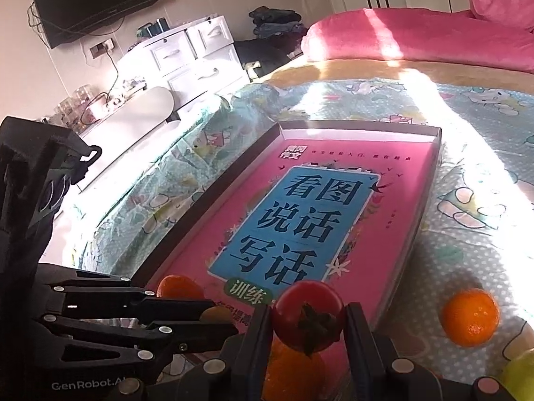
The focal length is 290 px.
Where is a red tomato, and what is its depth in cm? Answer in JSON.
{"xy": [308, 311], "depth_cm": 10.8}
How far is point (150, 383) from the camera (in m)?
0.10
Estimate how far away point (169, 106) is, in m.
1.14
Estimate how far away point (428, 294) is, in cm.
19.6
